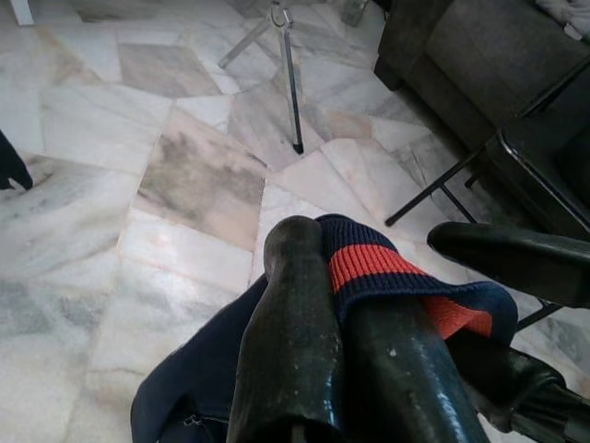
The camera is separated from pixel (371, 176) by 121.8 cm.
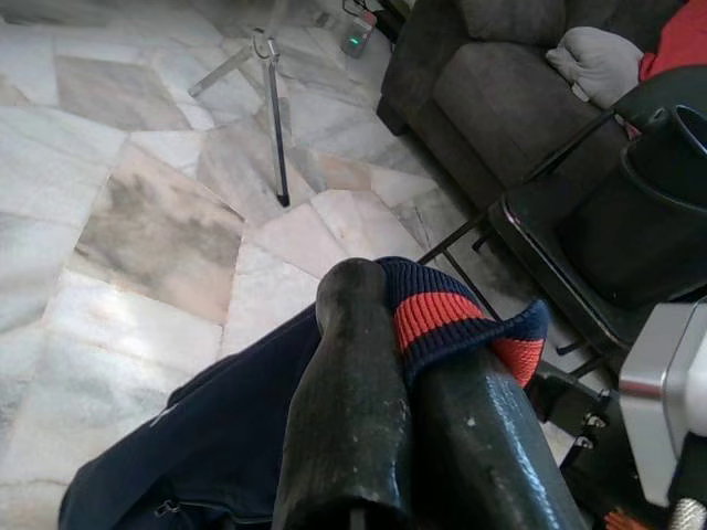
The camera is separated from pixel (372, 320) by 6.9 cm.
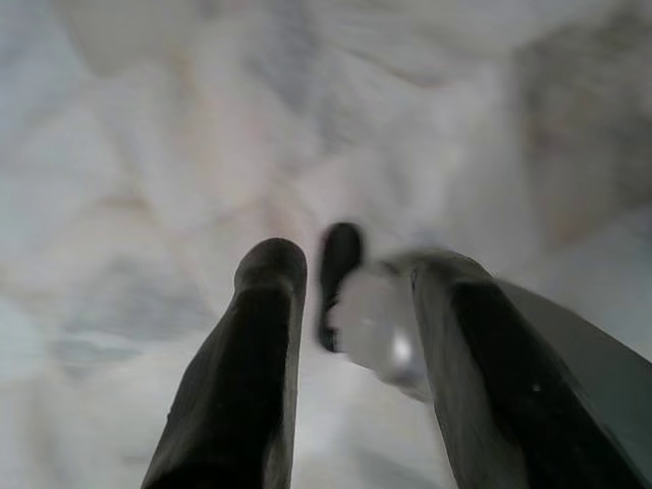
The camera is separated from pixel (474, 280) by 8.0 cm.
